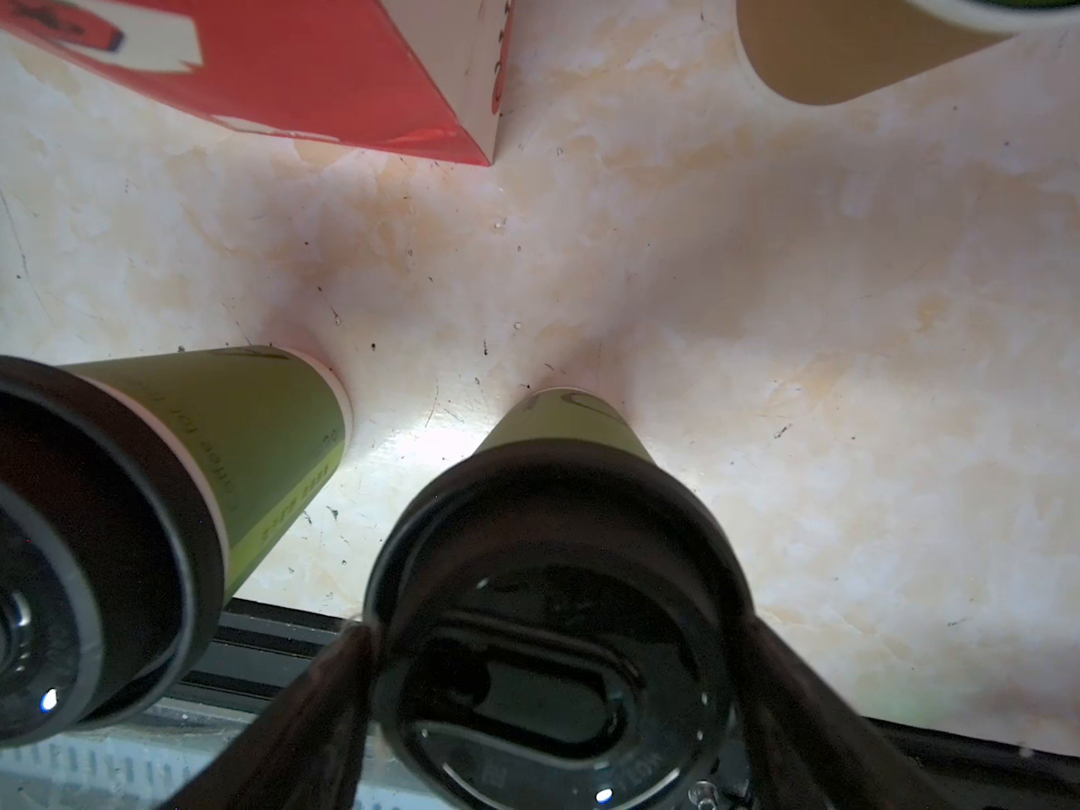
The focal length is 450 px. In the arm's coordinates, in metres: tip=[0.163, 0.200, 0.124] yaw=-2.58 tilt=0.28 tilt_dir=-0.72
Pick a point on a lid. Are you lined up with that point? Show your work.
Lid: pixel (554, 693)
Where the gripper would land: (546, 642)
Error right in the image ≈ 0.003 m
Error up in the image ≈ -0.002 m
Image right, in the arm's axes = (cos(yaw), sin(yaw)) = (cos(-2.58), sin(-2.58)) = (-0.846, -0.533)
Image up, in the arm's axes = (-sin(yaw), cos(yaw)) = (0.533, -0.846)
Move = error right × image right + error up × image up = 0.003 × (-0.846, -0.533) + (-0.002) × (0.533, -0.846) = (-0.004, 0.000) m
Goal = tip + move = (0.163, 0.200) + (-0.004, 0.000) = (0.159, 0.200) m
Length of the move = √((-0.004)² + 0.000²) = 0.004 m
Lined up (within 0.02 m)? 0.004 < 0.02, so yes
